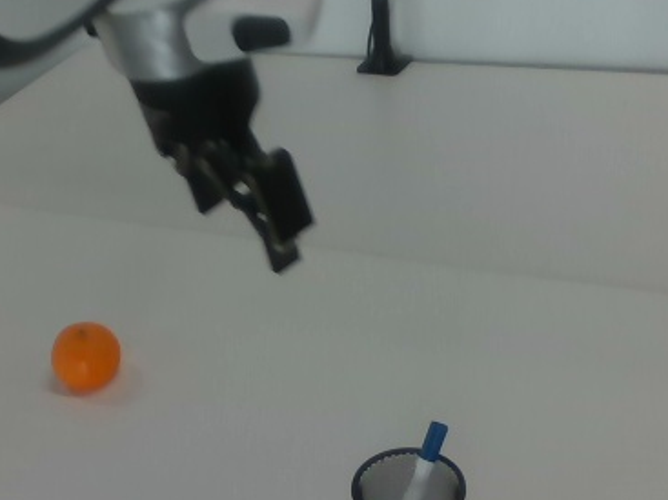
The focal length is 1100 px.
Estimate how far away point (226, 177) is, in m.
0.689
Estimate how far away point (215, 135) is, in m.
0.656
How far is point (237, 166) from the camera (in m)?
0.671
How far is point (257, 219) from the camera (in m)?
0.694
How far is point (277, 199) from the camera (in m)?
0.662
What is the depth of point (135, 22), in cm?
59.0
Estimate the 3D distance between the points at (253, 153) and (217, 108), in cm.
3.9
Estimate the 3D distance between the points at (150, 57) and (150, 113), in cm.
5.5
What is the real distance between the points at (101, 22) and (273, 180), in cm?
13.6
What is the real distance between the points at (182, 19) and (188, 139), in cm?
8.6
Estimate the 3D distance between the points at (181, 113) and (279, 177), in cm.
6.9
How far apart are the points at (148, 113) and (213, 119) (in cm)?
4.1
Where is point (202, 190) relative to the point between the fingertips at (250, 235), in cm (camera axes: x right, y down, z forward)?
-3.3, -3.3, 1.2
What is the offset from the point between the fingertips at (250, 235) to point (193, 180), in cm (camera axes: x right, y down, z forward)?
-3.9, -3.8, 0.3
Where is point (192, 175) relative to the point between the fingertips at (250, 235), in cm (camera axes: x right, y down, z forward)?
-4.0, -4.2, 0.1
